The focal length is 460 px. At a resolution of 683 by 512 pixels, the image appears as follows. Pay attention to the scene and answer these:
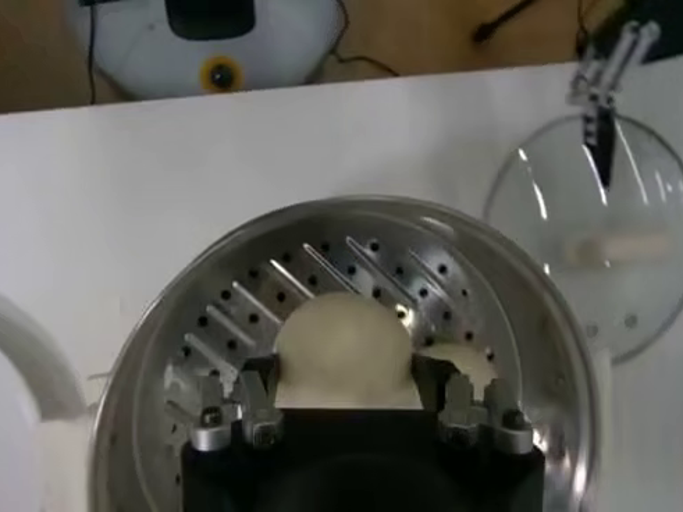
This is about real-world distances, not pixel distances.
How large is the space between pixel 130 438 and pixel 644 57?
43.1cm

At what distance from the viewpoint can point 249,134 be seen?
45.3 cm

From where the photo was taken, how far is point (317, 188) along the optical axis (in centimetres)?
47.2

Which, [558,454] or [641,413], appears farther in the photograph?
[641,413]

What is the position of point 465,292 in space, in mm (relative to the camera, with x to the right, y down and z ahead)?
(91, 27, 343)

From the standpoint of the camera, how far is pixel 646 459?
56.8 centimetres

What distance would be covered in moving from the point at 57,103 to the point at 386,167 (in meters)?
0.890

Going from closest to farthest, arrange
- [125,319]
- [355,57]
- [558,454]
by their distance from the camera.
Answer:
[558,454] < [125,319] < [355,57]

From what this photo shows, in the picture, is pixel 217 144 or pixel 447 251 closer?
pixel 447 251

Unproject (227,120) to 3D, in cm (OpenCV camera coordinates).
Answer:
(-11.1, -13.2, 44.7)

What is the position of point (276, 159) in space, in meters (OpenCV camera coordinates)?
(-0.066, -0.096, 0.460)

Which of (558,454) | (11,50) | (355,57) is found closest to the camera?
(558,454)

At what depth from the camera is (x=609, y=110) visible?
35.1 centimetres

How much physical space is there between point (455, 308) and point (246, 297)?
0.495 feet

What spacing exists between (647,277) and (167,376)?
550 mm

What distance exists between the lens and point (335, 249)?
0.315m

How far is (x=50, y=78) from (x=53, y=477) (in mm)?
1044

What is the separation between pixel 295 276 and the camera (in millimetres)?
309

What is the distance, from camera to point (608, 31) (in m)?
0.339

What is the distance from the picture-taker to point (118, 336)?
16.77 inches

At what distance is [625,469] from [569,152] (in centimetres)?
38.5

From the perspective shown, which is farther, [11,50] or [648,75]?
[11,50]

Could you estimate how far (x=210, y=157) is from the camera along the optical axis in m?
0.444
